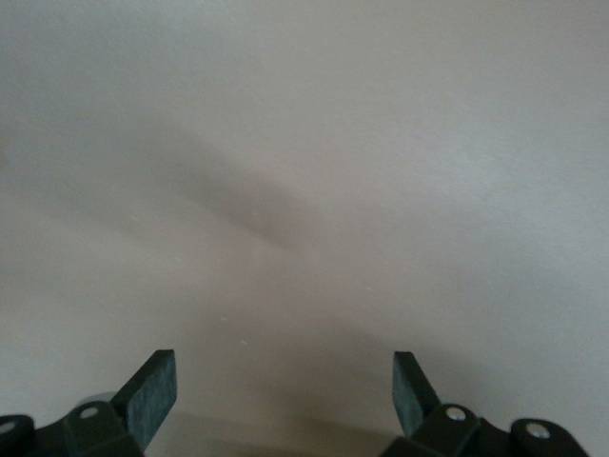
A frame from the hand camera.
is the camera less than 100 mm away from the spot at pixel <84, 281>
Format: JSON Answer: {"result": false}
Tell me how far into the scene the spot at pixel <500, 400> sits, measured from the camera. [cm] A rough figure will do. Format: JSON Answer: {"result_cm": 31}
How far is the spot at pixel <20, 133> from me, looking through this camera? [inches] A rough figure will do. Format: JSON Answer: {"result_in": 10}
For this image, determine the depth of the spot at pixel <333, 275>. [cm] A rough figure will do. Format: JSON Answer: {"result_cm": 28}
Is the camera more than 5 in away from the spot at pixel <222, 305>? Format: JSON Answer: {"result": true}
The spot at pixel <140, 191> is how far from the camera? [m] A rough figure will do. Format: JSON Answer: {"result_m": 0.26}
